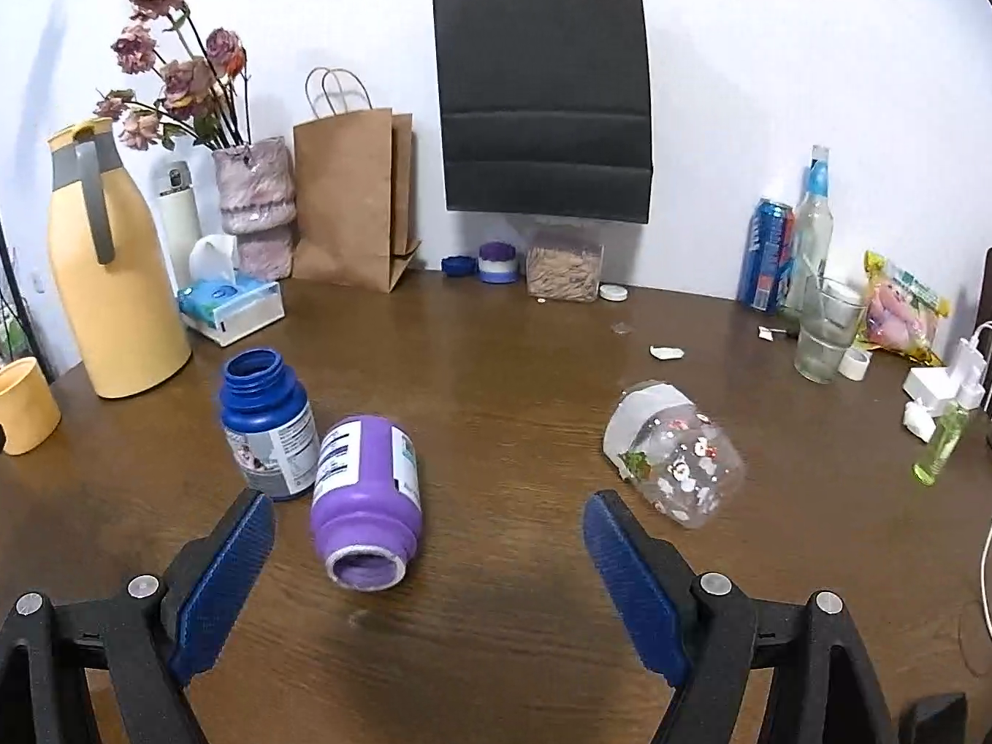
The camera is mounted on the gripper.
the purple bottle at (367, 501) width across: 2.4 inches.
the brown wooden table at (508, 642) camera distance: 8.0 inches.
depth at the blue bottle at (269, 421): 10.6 inches.
